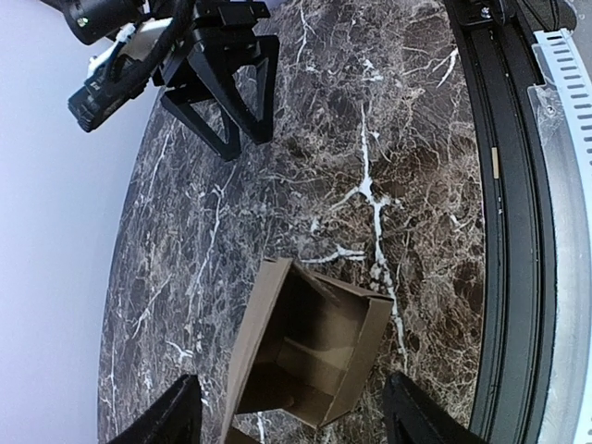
* **viewer distance to the marble table at pixel x=370, y=139:** 31.4 cm
* **viewer distance to the black rail at pixel x=518, y=232:** 20.4 cm
* **viewer distance to the paper box at pixel x=310, y=351:** 29.0 cm
* **viewer distance to point x=542, y=347:** 16.9 cm
